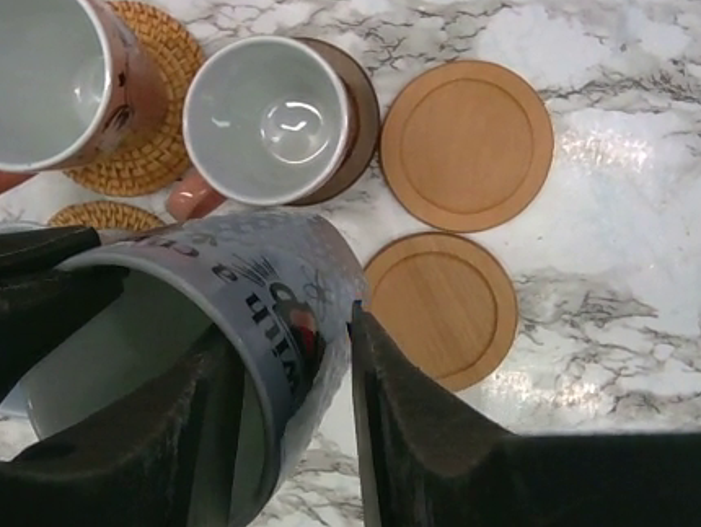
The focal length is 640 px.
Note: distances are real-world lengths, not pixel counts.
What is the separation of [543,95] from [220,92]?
0.171 meters

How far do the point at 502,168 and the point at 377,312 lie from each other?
0.102 meters

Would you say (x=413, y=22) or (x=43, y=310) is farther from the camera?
(x=413, y=22)

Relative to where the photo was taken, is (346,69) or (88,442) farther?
(346,69)

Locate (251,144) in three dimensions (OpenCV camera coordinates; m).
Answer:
(-0.051, -0.061, 0.325)

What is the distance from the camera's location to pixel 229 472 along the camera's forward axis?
112 millimetres

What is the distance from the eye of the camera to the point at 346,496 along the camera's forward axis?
0.379 m

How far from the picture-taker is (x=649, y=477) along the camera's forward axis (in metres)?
0.034

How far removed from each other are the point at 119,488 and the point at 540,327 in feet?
1.069

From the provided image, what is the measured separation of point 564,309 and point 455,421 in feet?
0.946

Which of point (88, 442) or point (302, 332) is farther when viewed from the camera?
point (302, 332)

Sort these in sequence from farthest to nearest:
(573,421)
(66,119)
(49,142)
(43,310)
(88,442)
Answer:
(573,421), (66,119), (49,142), (43,310), (88,442)

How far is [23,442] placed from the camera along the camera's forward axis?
0.390 metres

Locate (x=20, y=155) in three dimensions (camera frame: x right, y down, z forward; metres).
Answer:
(-0.140, -0.046, 0.263)

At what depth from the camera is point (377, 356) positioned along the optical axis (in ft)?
0.369

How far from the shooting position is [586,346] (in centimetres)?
35.7

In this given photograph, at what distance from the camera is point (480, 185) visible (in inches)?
13.44

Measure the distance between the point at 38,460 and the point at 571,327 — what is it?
0.326 meters

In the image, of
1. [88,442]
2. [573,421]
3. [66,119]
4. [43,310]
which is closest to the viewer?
[88,442]

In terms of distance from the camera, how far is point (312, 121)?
33.7 centimetres

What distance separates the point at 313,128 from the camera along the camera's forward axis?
0.338 metres

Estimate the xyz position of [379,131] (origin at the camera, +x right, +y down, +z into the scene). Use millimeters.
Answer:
(15, -71, 343)

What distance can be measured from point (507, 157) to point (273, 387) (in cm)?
24.8
